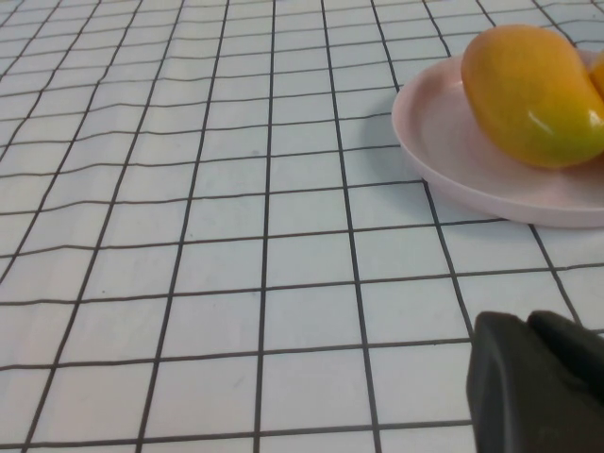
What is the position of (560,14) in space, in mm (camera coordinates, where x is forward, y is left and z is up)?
(494, -225, 189)

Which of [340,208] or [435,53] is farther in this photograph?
[435,53]

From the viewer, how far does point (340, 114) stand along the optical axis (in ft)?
1.339

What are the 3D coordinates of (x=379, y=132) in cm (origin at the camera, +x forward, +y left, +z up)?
(38.6, -5.5, 6.9)

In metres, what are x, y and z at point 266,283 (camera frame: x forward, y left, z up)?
(0.294, 0.016, -0.026)

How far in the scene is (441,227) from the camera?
0.311 meters

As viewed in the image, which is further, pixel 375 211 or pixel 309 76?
pixel 309 76

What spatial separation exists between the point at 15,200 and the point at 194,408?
0.682 ft

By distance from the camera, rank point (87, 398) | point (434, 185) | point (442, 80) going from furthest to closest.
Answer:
point (442, 80) > point (434, 185) > point (87, 398)

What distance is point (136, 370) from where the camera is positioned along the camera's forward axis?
262 millimetres

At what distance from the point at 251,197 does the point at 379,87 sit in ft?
0.496

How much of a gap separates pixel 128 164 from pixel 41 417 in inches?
7.36

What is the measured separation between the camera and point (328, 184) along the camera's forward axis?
1.149ft

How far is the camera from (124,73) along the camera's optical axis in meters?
0.489

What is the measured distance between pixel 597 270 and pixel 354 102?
21.0cm

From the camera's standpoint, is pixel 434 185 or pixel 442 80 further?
pixel 442 80

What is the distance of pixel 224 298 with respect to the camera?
0.289 meters

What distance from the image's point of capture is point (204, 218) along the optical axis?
0.338 metres

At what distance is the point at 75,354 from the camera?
273mm

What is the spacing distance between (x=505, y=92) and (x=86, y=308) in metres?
0.255

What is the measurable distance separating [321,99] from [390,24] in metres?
0.140

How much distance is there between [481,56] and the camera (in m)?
0.340

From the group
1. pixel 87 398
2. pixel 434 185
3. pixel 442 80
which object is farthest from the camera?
pixel 442 80
